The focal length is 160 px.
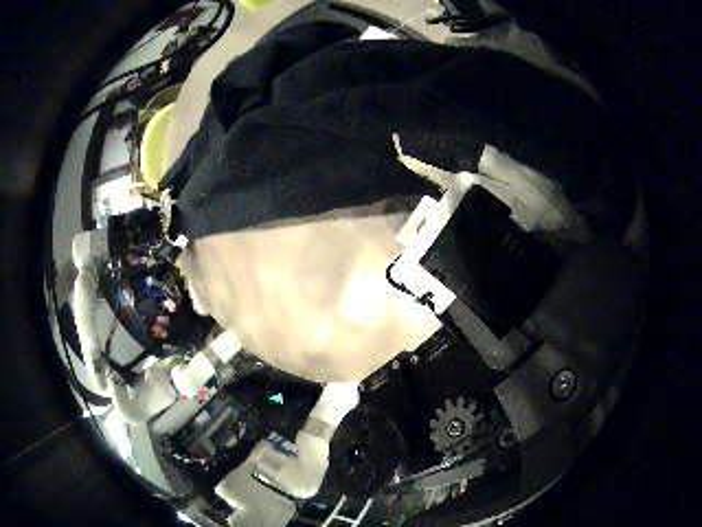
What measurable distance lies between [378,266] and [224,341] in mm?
656

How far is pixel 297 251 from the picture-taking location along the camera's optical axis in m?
0.196

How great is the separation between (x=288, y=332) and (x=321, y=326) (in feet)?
0.289

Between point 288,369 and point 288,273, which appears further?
point 288,369

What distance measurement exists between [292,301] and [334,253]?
112mm

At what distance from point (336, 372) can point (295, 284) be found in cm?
18.4

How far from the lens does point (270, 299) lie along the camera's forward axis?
0.257m

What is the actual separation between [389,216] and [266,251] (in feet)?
0.560

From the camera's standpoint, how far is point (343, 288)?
188 millimetres

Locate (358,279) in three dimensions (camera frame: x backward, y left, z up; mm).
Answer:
(-176, -14, -22)

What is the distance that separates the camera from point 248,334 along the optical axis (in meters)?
0.362

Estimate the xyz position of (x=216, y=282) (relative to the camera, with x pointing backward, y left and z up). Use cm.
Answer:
(-33.5, 31.4, -5.5)

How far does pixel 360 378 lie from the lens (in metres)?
0.244

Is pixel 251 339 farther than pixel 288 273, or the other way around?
pixel 251 339

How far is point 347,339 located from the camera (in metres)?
0.218

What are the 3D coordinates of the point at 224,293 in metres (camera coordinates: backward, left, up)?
(-0.333, 0.286, -0.080)

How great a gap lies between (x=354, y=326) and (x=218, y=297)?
385 millimetres

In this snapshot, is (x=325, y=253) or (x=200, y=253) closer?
(x=325, y=253)

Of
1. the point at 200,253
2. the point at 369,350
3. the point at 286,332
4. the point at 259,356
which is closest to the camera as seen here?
the point at 369,350

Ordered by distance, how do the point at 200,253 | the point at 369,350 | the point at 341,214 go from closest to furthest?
the point at 341,214
the point at 369,350
the point at 200,253

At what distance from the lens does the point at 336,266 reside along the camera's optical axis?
0.594 feet

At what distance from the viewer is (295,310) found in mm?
240

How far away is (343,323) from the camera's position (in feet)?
0.689
